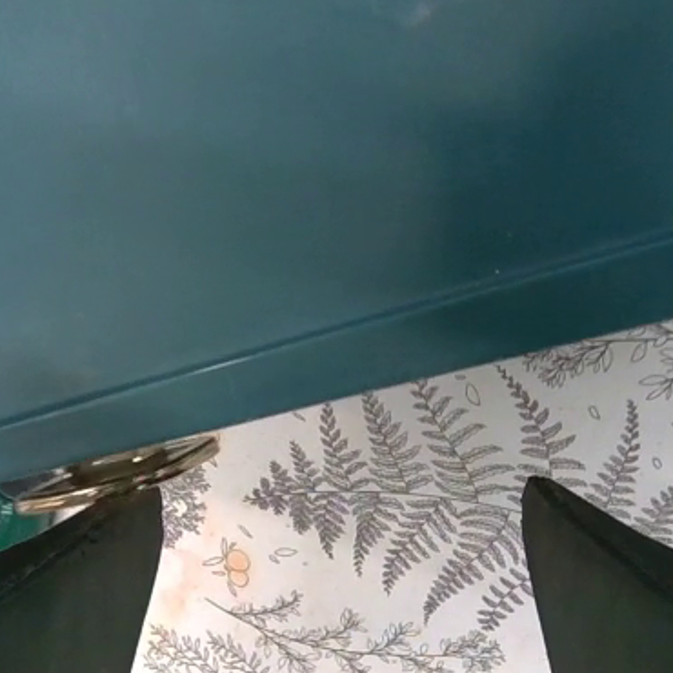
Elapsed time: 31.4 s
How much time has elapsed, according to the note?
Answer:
The elapsed time is 31.4 seconds.
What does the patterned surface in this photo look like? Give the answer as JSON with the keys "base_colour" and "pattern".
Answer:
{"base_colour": "off-white", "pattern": "grey line drawings of ferns and leafy sprigs"}
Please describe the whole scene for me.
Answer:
A large, smooth, dark teal object fills the upper part of the view, with a straight edge running across at a slant. Below it is a pale surface printed with ferns and leafy sprigs, and two dark gripper fingers reach in from the lower corners. A shiny gold-coloured rim and a bit of green show at the left.
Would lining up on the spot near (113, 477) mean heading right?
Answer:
No.
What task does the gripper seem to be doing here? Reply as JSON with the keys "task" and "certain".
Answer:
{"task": "unclear; the open gripper is close to a large dark teal object, perhaps approaching or handling something", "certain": false}
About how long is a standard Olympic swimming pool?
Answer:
50 metres
